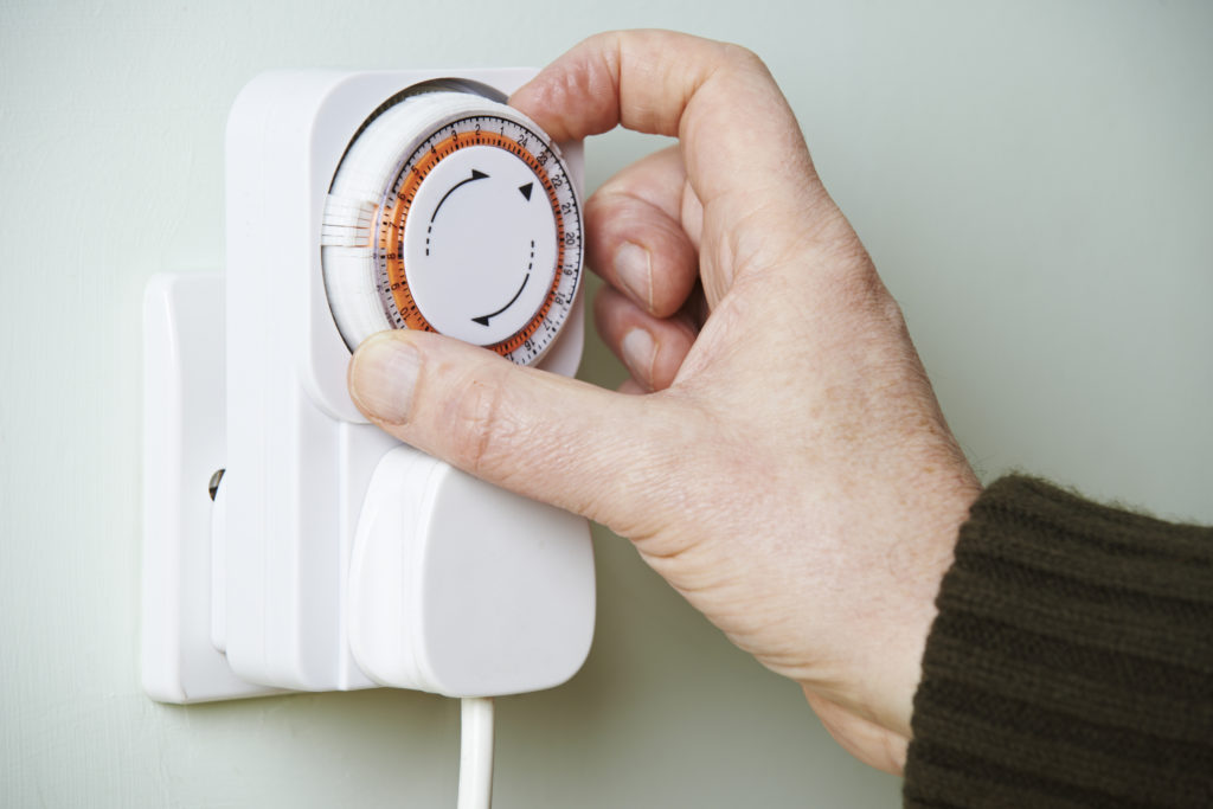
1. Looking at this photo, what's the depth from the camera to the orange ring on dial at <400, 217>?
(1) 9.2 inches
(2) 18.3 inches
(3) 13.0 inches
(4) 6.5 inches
3
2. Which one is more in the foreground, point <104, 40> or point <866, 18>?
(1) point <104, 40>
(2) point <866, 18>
1
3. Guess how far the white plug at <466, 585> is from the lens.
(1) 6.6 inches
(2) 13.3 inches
2
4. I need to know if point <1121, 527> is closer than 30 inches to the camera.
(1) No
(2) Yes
2
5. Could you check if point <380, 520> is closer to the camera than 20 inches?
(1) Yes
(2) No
1
